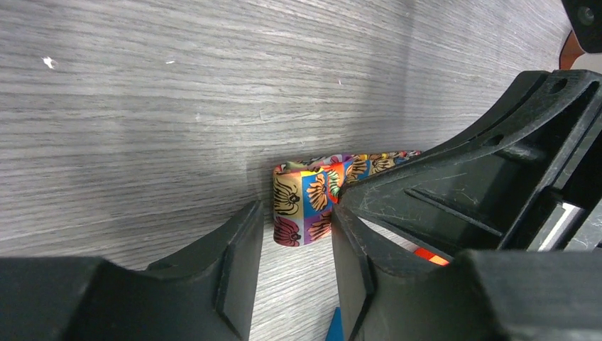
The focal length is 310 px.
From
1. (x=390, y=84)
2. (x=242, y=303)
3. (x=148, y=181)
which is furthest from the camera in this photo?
(x=390, y=84)

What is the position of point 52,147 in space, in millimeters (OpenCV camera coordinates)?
(-81, -8, 98)

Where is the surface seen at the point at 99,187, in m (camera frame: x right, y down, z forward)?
(-0.072, 0.006, 0.108)

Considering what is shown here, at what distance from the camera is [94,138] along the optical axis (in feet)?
0.345

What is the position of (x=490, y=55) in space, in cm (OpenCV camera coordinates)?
(18.5, -11.2, 29.6)

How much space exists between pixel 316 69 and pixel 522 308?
5.85 inches

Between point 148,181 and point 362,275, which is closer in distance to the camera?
point 362,275

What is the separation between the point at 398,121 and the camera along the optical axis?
21.7 cm

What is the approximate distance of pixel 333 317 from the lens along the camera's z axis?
0.681 feet

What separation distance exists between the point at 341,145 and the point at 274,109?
5.2 cm

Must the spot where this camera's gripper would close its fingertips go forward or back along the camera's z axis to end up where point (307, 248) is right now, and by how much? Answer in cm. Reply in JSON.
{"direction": "forward", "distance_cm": 3.1}

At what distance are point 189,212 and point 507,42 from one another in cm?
35.6

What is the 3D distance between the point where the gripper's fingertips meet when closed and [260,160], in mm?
29

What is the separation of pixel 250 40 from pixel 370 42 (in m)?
0.083

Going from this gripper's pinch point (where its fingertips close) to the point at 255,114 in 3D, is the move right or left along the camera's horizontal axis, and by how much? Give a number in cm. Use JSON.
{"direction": "left", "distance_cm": 1.8}

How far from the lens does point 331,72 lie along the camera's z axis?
16.9cm

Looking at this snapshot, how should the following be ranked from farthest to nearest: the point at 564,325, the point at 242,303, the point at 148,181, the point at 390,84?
the point at 390,84, the point at 148,181, the point at 242,303, the point at 564,325

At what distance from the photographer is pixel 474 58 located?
27.6 cm

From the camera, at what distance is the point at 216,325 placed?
68 mm

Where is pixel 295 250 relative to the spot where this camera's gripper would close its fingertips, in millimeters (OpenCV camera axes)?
(0, 27, 26)

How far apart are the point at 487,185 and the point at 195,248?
0.454 ft

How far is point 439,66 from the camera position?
24.0 cm

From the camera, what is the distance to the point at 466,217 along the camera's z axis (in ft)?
0.493

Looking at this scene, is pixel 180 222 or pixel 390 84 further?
pixel 390 84

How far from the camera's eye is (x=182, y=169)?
126mm
